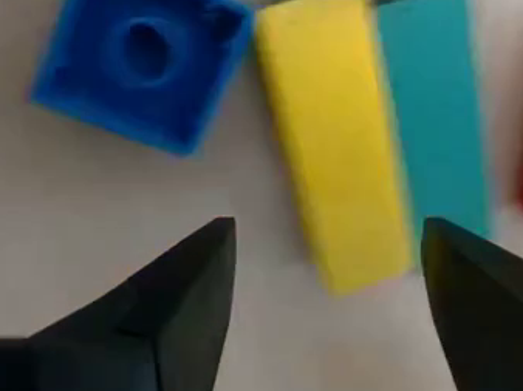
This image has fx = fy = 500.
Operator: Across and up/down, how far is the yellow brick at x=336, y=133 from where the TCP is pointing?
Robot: right 0.2 cm / up 1.9 cm
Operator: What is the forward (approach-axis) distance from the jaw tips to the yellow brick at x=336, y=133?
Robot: roughly 1.2 cm
